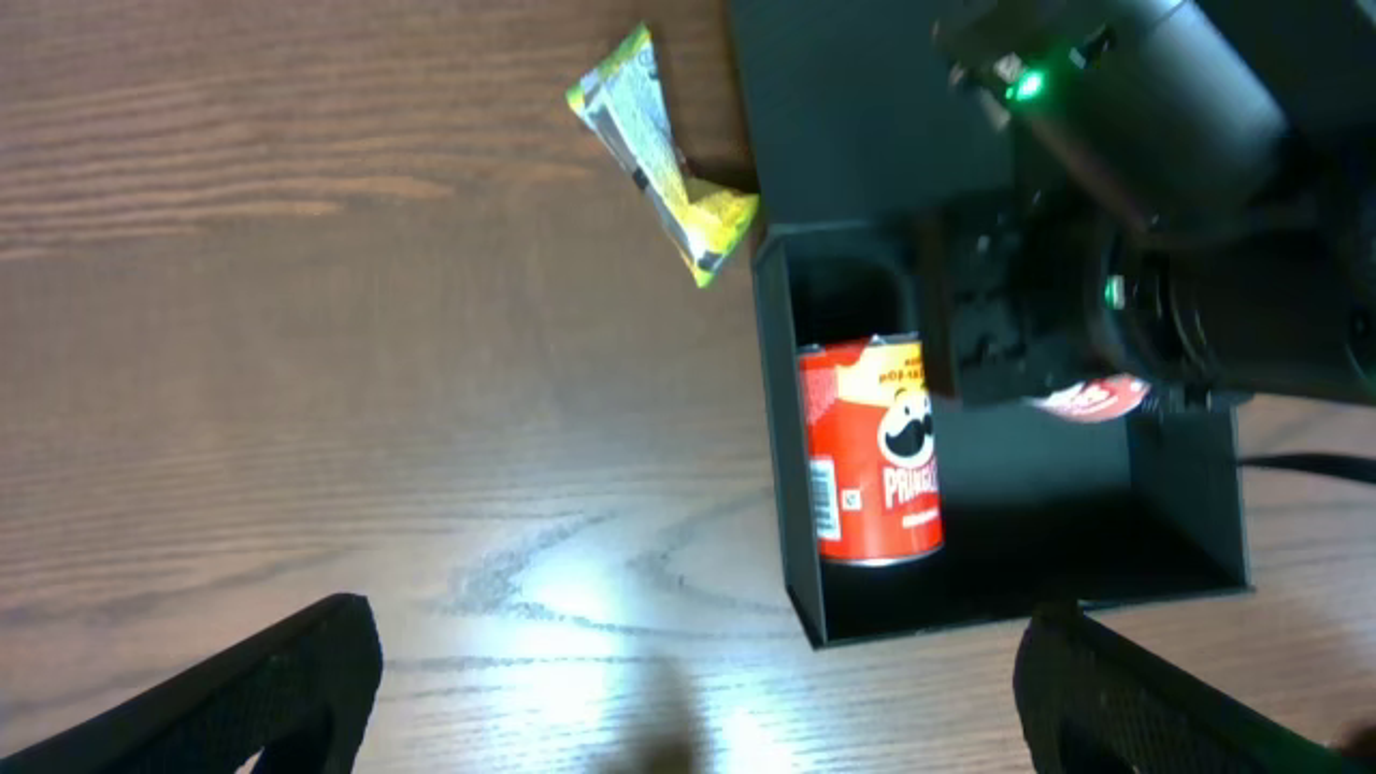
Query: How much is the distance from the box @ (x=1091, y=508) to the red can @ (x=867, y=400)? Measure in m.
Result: 0.177
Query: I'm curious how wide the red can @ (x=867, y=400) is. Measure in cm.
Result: 5.6
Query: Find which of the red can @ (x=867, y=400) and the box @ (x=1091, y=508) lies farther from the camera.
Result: box
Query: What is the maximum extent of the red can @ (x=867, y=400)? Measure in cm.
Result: 9.8
